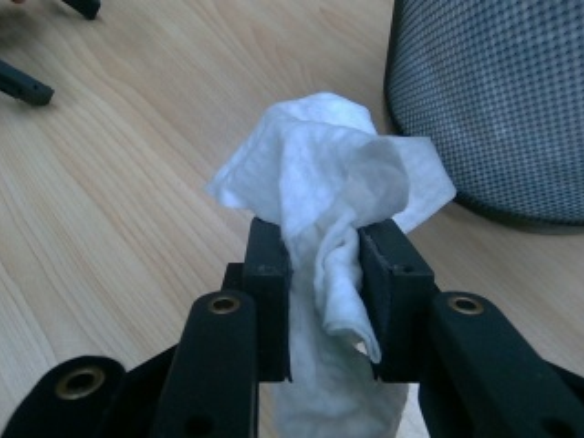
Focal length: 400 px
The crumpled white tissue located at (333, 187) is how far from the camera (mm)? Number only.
91
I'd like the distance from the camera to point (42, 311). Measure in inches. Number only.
9.1
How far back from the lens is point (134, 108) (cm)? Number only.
29.1
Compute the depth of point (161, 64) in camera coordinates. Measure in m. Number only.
0.309
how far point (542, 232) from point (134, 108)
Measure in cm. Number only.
28.5
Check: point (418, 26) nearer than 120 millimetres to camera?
No
